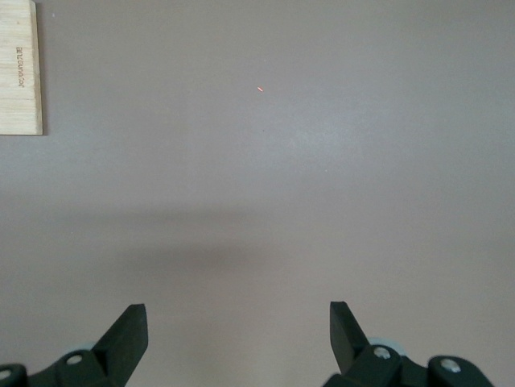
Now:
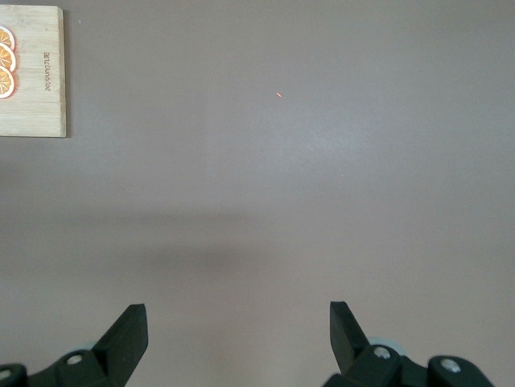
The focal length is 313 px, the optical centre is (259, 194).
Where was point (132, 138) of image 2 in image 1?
[111, 135]
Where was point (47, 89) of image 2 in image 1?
[21, 85]
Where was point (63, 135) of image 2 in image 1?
[39, 132]
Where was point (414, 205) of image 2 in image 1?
[399, 200]
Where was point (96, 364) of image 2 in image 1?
on the gripper
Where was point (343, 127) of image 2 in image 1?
[326, 122]
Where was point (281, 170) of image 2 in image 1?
[263, 166]
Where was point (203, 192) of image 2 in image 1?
[184, 190]
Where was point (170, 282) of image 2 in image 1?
[153, 282]
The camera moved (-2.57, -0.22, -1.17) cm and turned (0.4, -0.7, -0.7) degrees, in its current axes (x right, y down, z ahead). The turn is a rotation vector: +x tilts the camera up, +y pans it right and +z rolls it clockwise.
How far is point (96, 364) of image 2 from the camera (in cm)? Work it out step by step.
In image 1: it moves with the camera, so can't triangulate
Depth: about 10.2 cm
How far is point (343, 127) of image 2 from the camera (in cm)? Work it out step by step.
In image 1: (326, 122)
Lens distortion: small
With the camera's turn undone = (326, 122) rotated by (-0.4, 0.7, 0.7) degrees = (331, 125)
Parallax in x = 331 - 343 = -12 px
Pixels from centre = 331 - 259 = 72 px
Depth = (focal length * move right - pixels from centre * move ahead) / parallax = (313 * (-2.57) - 72 * (-1.17)) / (-12) = (-804.41 - (-84.24)) / (-12) = -720.17 / (-12) = 60.0 cm
